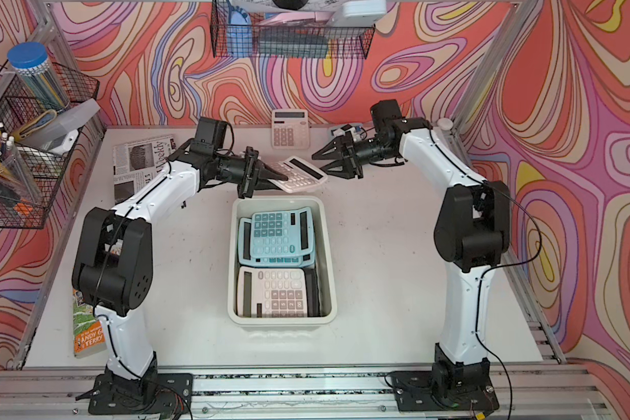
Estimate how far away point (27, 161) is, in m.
0.728
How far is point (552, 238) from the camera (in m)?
0.856
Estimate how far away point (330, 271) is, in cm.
76.6
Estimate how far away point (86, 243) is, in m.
0.507
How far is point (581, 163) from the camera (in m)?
0.775
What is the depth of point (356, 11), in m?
0.720
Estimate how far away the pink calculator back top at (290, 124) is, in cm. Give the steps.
True size: about 12.4 cm
Endpoints: (270, 124), (309, 124)
Apparent size = 309 - 270 = 39 px
Focal length: about 370 px
Depth = focal length * true size / apparent size = 370 * 12.4 / 39 = 117.6 cm
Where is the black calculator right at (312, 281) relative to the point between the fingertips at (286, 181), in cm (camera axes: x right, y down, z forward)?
5.5, 21.9, 0.0
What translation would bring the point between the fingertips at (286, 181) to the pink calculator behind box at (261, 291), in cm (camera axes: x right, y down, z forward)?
-5.4, 23.4, -1.5
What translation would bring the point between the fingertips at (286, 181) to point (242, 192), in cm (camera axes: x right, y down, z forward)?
-9.3, 2.1, -3.9
